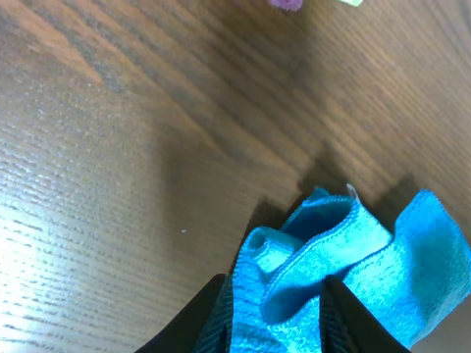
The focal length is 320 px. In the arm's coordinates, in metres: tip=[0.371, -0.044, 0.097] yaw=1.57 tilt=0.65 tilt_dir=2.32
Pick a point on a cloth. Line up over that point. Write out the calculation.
Cloth: pixel (409, 271)
Spot straight below the gripper: (183, 227)
Offset right in the picture ~ 0.141 m
Offset up in the picture ~ -0.033 m
Picture right, in the arm's axes = (cos(yaw), sin(yaw)) = (cos(1.57), sin(1.57)) = (0.001, 1.000)
Picture up, in the arm's axes = (-sin(yaw), cos(yaw)) = (-1.000, 0.001)
Move = offset right * picture right + offset up * picture up = 0.141 * (0.001, 1.000) + (-0.033) * (-1.000, 0.001) = (0.033, 0.141) m
New position = tip + move = (0.371, -0.044) + (0.033, 0.141) = (0.404, 0.097) m
Distance to move = sqrt(0.033**2 + 0.141**2) = 0.145 m
Lined up already (within 0.02 m)? 0.145 >= 0.02, so no
